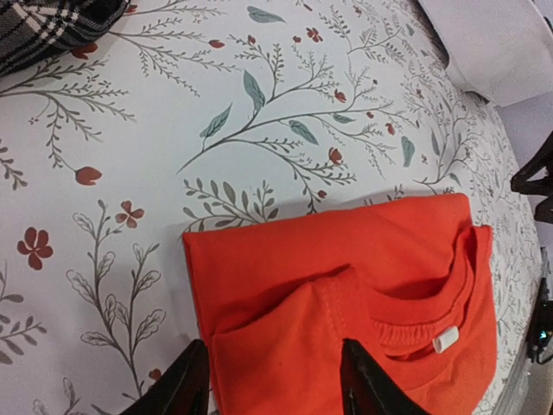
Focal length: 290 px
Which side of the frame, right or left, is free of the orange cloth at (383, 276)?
Left
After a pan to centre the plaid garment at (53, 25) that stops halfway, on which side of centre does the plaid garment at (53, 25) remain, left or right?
Left
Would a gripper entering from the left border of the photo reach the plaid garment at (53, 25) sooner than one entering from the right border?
Yes
